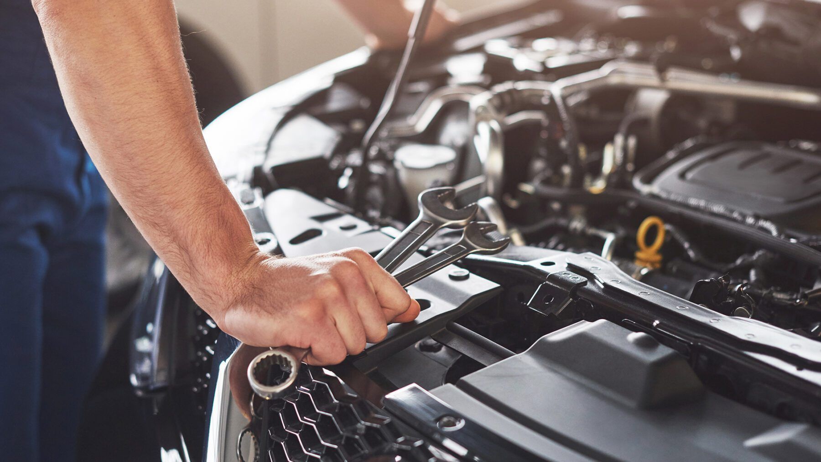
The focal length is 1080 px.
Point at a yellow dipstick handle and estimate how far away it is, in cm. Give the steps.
Pixel: (652, 249)
Edge pixels: (647, 267), (652, 216)
Size in pixels = sqrt((652 - 647)**2 + (267 - 216)**2) = 51 px
Physical size ~ 4.4 cm
Depth = focal length * physical size / size in pixels = 1080 * 4.4 / 51 = 93.2 cm
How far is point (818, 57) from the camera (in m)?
1.124
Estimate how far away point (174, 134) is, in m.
0.774
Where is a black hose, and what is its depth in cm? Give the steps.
Pixel: (569, 138)
Edge pixels: (558, 89), (579, 185)
Size in pixels = sqrt((579 - 558)**2 + (185 - 89)**2) = 98 px
Physical size ~ 9.5 cm
Depth = focal length * physical size / size in pixels = 1080 * 9.5 / 98 = 104.7 cm
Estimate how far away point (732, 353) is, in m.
0.700
